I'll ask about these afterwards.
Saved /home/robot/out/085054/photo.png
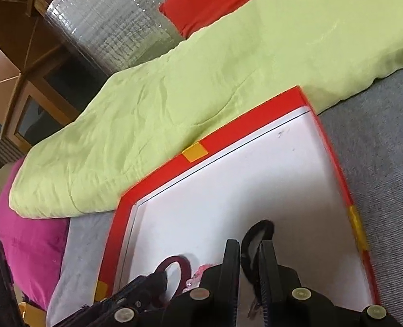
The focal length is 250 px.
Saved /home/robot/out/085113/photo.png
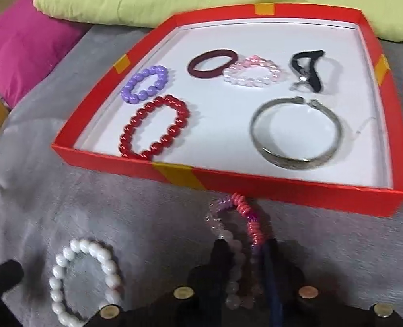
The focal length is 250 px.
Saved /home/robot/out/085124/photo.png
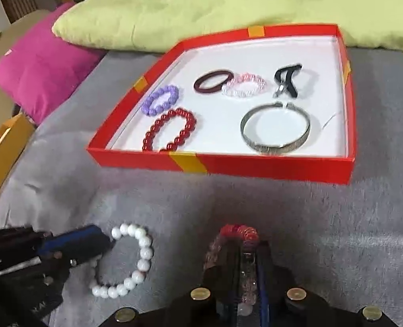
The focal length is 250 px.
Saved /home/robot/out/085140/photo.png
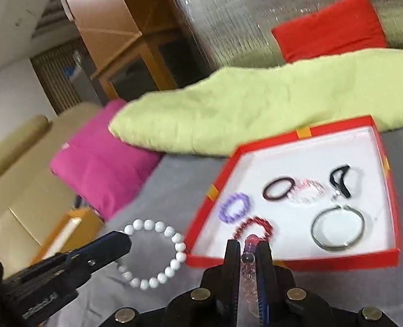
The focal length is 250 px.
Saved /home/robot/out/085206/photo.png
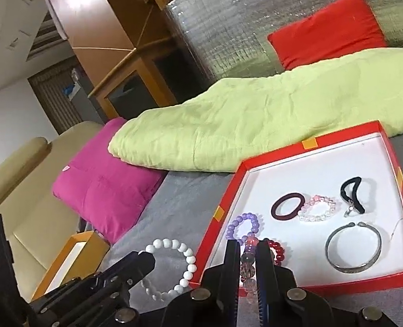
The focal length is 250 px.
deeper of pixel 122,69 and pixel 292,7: Pixel 122,69.
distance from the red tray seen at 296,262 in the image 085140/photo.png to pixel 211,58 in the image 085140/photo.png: 106 cm.
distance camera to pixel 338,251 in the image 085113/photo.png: 10 cm.
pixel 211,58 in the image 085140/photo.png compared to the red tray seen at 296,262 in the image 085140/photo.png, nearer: The red tray seen at 296,262 in the image 085140/photo.png.
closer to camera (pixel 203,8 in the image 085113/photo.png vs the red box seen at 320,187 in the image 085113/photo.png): The red box seen at 320,187 in the image 085113/photo.png.
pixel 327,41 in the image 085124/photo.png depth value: 29 cm.
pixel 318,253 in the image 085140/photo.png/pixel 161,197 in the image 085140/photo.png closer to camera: Pixel 318,253 in the image 085140/photo.png.
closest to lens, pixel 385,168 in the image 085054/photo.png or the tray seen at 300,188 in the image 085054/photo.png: Pixel 385,168 in the image 085054/photo.png.
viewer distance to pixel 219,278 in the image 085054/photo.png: 9 cm.
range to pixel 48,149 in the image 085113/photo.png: 24 cm.
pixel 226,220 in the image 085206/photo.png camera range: 37 cm.
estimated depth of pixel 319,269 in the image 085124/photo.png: 12 cm.
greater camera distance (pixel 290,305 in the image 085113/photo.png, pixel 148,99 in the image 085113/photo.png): Pixel 148,99 in the image 085113/photo.png.
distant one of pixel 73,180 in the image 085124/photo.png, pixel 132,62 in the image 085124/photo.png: Pixel 132,62 in the image 085124/photo.png.
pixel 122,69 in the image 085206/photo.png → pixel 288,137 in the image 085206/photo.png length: 86 cm.
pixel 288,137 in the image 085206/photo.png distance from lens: 41 cm.
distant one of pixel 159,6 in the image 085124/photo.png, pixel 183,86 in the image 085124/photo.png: Pixel 159,6 in the image 085124/photo.png.
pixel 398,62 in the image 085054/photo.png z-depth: 15 cm.
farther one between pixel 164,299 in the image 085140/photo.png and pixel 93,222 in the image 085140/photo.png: Pixel 93,222 in the image 085140/photo.png.
